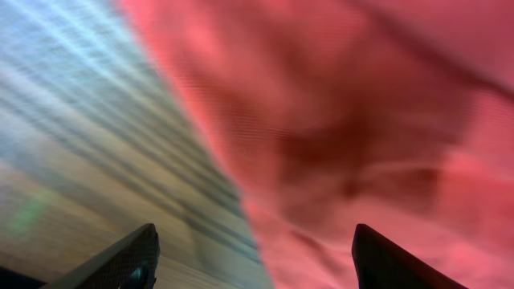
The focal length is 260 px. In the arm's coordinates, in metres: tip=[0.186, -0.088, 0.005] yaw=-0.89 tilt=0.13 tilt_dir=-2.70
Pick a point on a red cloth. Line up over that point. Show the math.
Red cloth: pixel (347, 95)
Going straight down, the gripper lands at: (256, 198)
Error right in the picture ≈ 0.028 m
Error up in the picture ≈ 0.048 m
Picture right, in the arm's axes = (cos(yaw), sin(yaw)) = (cos(-0.89), sin(-0.89)) = (0.629, -0.777)
Picture up, in the arm's axes = (-sin(yaw), cos(yaw)) = (0.777, 0.629)
Move = error right · picture right + error up · picture up = 0.028 · (0.629, -0.777) + 0.048 · (0.777, 0.629) = (0.055, 0.008) m
Goal = tip + move = (0.186, -0.088) + (0.055, 0.008) = (0.241, -0.080) m
Length of the move = √(0.055² + 0.008²) = 0.056 m
Lined up before the move (within 0.02 m)? 0.056 ≥ 0.02, so no
